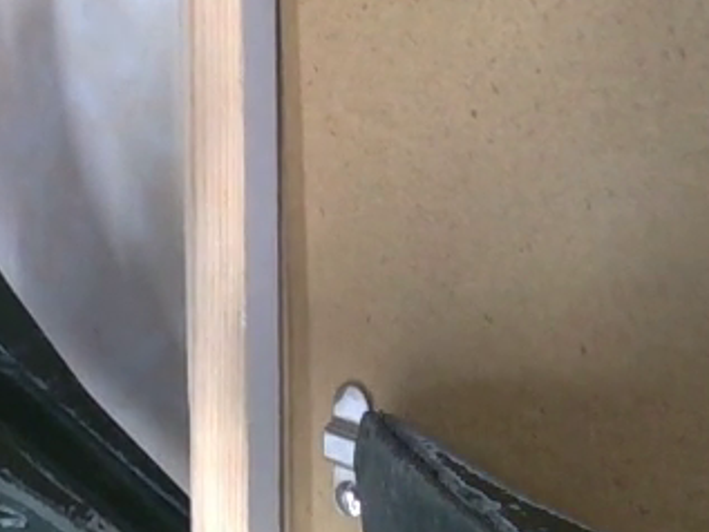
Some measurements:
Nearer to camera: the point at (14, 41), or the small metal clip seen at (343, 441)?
the small metal clip seen at (343, 441)
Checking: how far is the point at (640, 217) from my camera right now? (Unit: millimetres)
around 123 mm
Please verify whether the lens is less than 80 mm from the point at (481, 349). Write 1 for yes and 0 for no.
0
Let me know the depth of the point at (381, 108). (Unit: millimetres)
around 145 mm
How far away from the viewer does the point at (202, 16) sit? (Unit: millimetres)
around 155 mm
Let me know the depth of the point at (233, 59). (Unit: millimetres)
around 152 mm
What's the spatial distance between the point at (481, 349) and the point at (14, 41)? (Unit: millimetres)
around 148 mm
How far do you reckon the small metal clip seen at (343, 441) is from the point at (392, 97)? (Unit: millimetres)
around 54 mm
